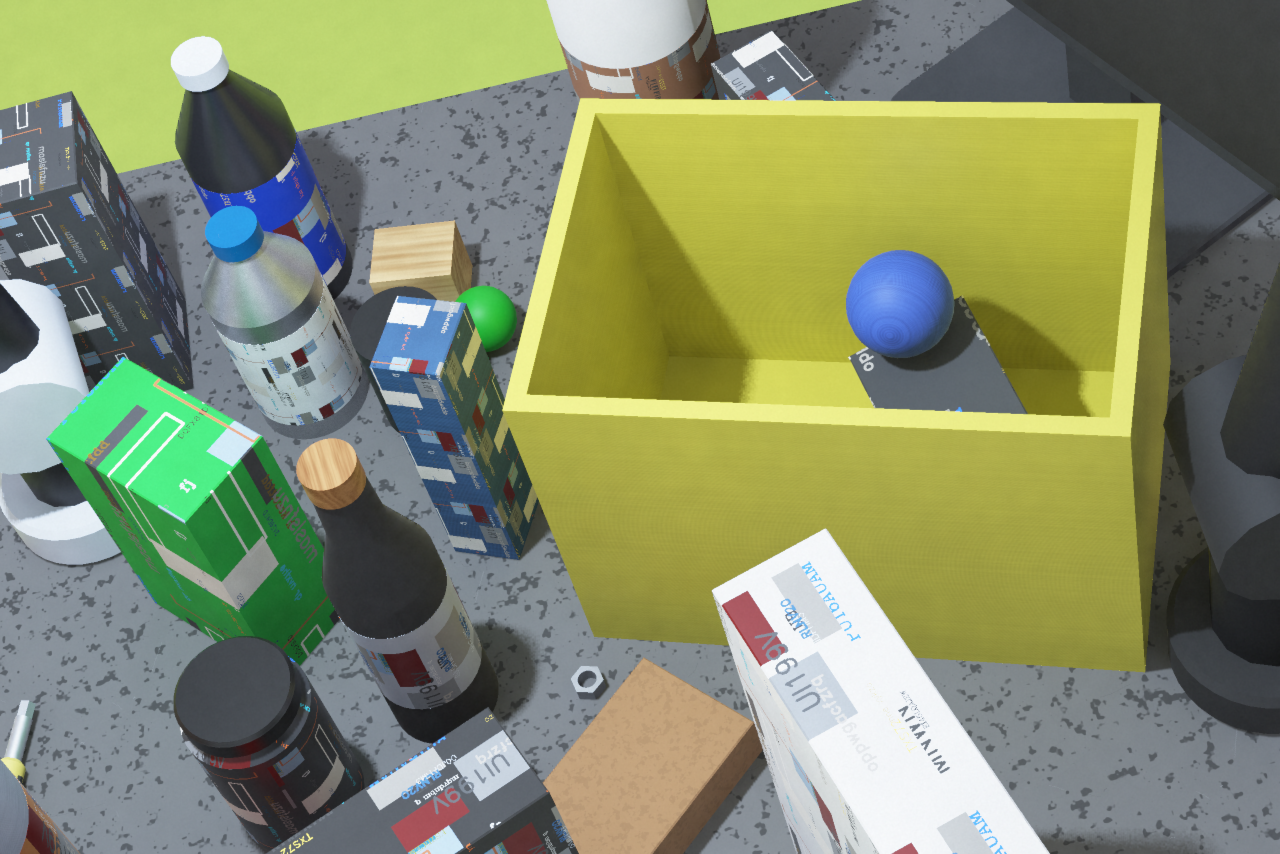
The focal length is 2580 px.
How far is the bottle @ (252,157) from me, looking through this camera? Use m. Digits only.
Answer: 1.49
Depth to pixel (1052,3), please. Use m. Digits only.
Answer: 1.49
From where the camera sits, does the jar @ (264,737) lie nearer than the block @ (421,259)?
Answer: Yes
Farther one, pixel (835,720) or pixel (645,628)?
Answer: pixel (645,628)
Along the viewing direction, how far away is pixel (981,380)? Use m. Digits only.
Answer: 1.35
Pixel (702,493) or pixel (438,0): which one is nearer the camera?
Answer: pixel (702,493)
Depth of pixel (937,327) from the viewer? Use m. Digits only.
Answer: 1.34
